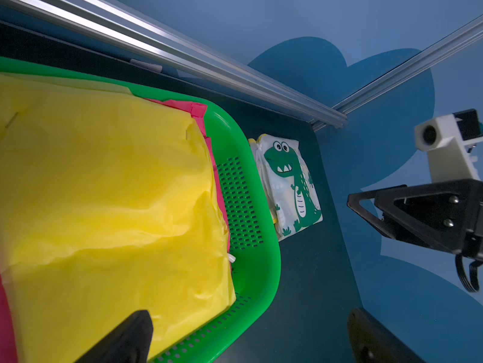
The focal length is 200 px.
L/R of the yellow sheet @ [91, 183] w.r.t. gripper: Left.
the yellow sheet up/down from approach axis (gripper frame): Up 1.8 centimeters.
remaining stroke from fingertips to the bright green perforated plastic basket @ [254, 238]: 17.3 centimeters.
fingertips to the yellow sheet along approach axis: 8.4 centimeters.
